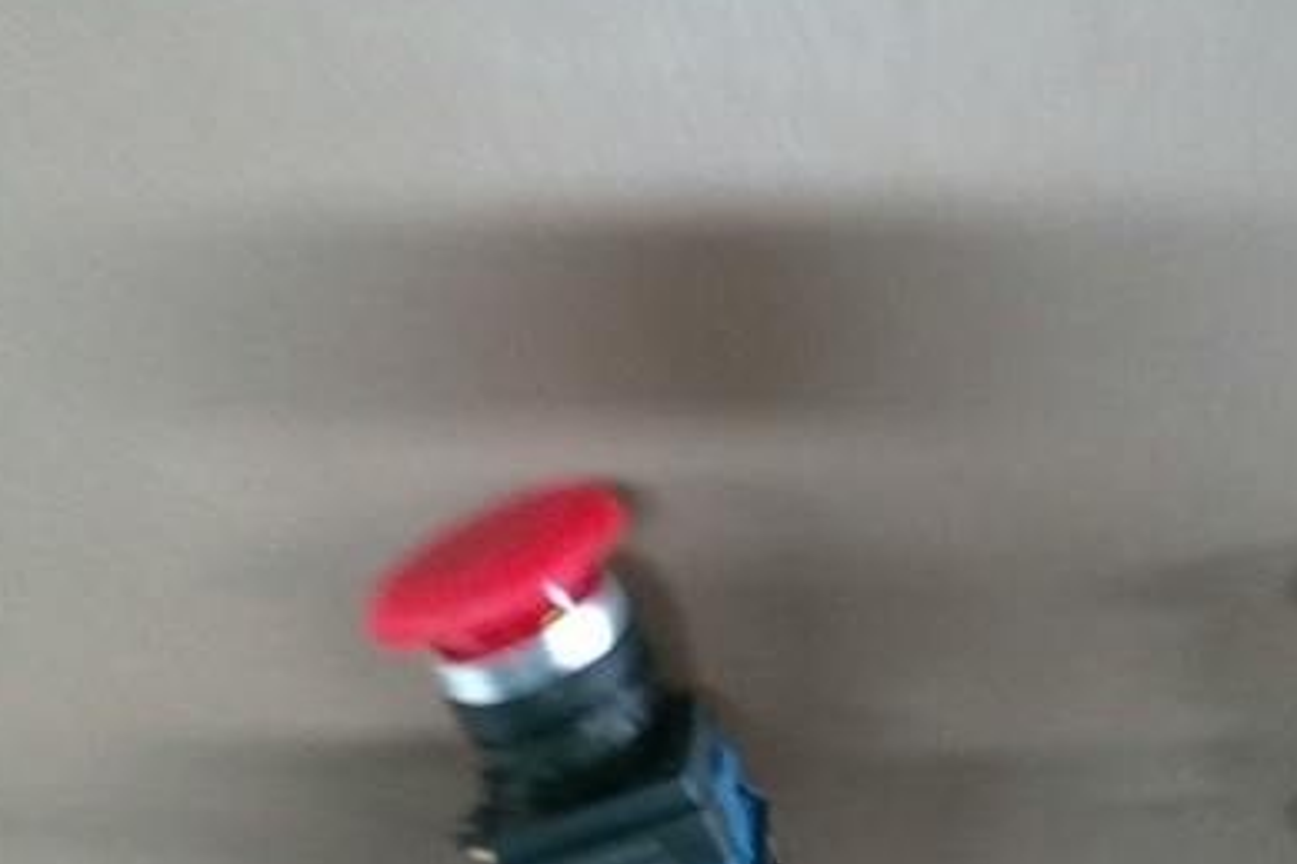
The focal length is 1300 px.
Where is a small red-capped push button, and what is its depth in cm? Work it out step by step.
Position in the image: (465, 598)
Edges: (374, 643), (624, 518)
Size in pixels = sqrt((624 - 374)^2 + (643 - 518)^2) = 280 px
Real size ≈ 3.8 cm
Distance from the camera = focal length * real size / size in pixels = 1300 * 3.8 / 280 = 17.6 cm
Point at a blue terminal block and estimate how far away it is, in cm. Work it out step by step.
Position in the image: (621, 832)
Edges: (462, 839), (711, 718)
Size in pixels = sqrt((711 - 462)^2 + (839 - 718)^2) = 277 px
Real size ≈ 4.0 cm
Distance from the camera = focal length * real size / size in pixels = 1300 * 4.0 / 277 = 18.8 cm
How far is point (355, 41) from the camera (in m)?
0.182
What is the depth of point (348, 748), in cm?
21.3
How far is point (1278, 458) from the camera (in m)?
0.188
